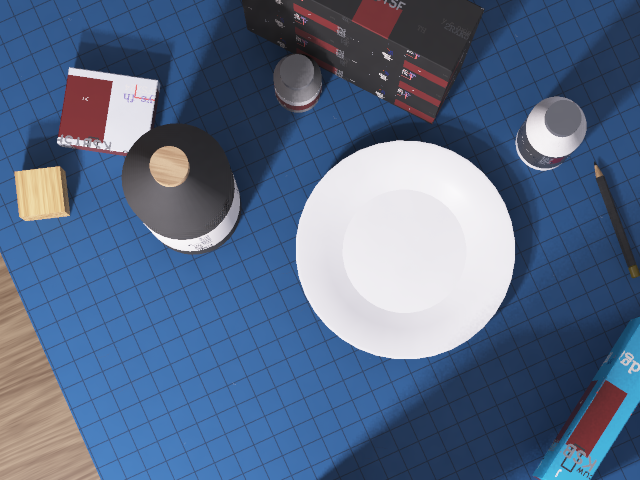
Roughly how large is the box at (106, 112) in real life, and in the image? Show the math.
Actual span ≈ 8.4 cm
Edges: (63, 106), (154, 119)
Span in the image = √((154 − 63)² + (119 − 106)²) = 92 px
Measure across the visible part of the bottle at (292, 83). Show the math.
Actual span ≈ 4.2 cm
Edges: (274, 83), (321, 83)
Span in the image = 321 − 274 = 47 px
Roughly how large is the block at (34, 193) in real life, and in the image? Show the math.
Actual span ≈ 4.4 cm
Edges: (17, 196), (66, 190)
Span in the image = √((66 − 17)² + (196 − 190)²) = 49 px
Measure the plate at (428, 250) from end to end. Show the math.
Actual span ≈ 19.7 cm
Edges: (296, 250), (514, 250)
Span in the image = 514 − 296 = 218 px
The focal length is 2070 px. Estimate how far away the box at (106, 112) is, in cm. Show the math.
Depth = focal length × actual span ÷ span in the image = 2070 × 8.4 ÷ 92 = 189.0 cm
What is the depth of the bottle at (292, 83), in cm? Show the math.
Depth = focal length × actual span ÷ span in the image = 2070 × 4.2 ÷ 47 = 185.0 cm
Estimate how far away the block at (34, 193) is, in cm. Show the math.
Depth = focal length × actual span ÷ span in the image = 2070 × 4.4 ÷ 49 = 185.9 cm
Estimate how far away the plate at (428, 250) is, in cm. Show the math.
Depth = focal length × actual span ÷ span in the image = 2070 × 19.7 ÷ 218 = 187.1 cm
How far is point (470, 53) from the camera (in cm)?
191.0
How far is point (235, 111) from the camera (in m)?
1.905
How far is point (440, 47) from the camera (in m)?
1.618
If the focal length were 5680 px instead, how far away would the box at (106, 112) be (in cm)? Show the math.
Depth = focal length × actual span ÷ span in the image = 5680 × 8.4 ÷ 92 = 518.6 cm
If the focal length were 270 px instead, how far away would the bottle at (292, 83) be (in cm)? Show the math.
Depth = focal length × actual span ÷ span in the image = 270 × 4.2 ÷ 47 = 24.1 cm
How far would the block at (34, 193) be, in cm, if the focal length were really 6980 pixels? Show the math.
Depth = focal length × actual span ÷ span in the image = 6980 × 4.4 ÷ 49 = 626.8 cm
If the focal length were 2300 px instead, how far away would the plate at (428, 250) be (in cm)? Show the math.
Depth = focal length × actual span ÷ span in the image = 2300 × 19.7 ÷ 218 = 207.8 cm
